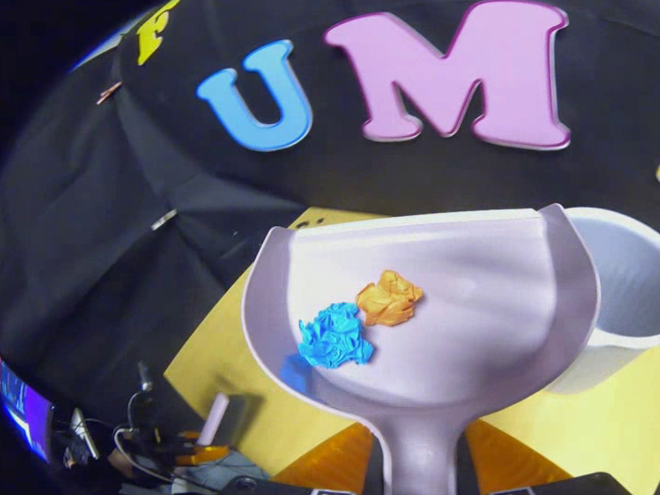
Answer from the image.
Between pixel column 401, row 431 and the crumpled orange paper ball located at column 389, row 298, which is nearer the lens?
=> Looks like pixel column 401, row 431.
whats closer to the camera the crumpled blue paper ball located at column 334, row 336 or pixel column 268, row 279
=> Should be the crumpled blue paper ball located at column 334, row 336.
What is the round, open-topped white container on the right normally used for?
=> It's normally used for holding things, such as rubbish, that are dropped into it.
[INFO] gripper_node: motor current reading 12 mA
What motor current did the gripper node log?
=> The gripper node logged a motor current of 12 mA.
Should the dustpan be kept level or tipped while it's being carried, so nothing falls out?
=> Level
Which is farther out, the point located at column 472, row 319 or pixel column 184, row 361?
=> pixel column 184, row 361
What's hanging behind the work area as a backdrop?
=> Dark black fabric
